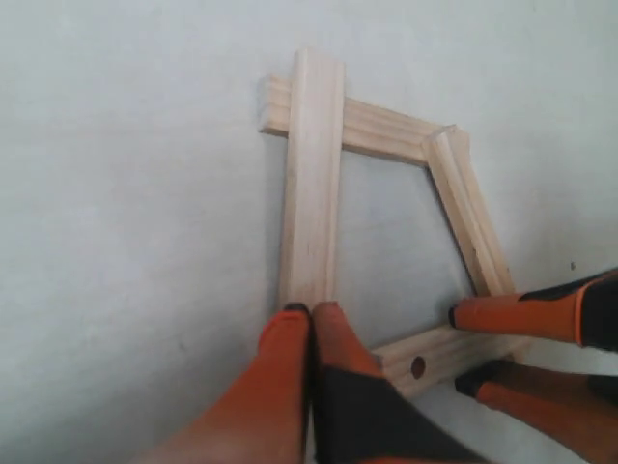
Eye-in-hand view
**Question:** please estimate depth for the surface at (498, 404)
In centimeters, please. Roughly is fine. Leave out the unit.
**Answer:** 17

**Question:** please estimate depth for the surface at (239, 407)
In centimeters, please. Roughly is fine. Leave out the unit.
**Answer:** 7

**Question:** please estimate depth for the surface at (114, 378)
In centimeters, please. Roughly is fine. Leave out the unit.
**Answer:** 12

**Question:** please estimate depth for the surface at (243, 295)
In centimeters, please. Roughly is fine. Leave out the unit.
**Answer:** 15

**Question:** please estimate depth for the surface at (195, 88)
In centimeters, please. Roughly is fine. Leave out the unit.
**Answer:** 15

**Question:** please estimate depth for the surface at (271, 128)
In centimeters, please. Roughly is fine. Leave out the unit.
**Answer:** 16

